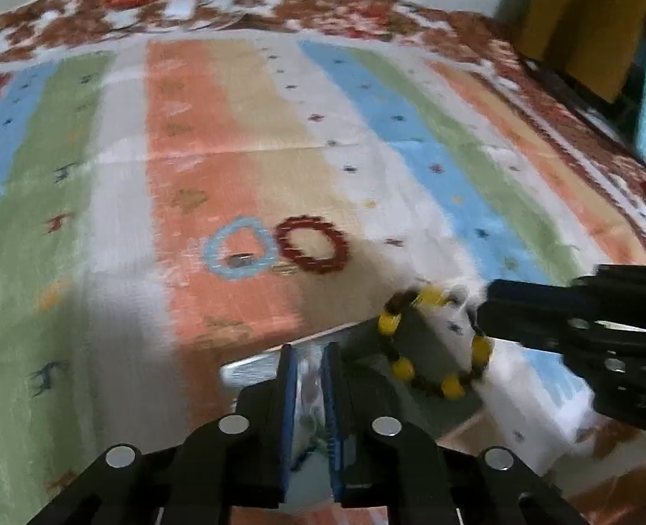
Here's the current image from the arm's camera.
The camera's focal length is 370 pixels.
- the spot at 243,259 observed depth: 315 millimetres
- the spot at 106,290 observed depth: 260 millimetres
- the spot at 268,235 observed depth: 340 millimetres
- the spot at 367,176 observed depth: 432 millimetres
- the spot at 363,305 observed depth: 317 millimetres
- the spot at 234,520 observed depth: 182 millimetres
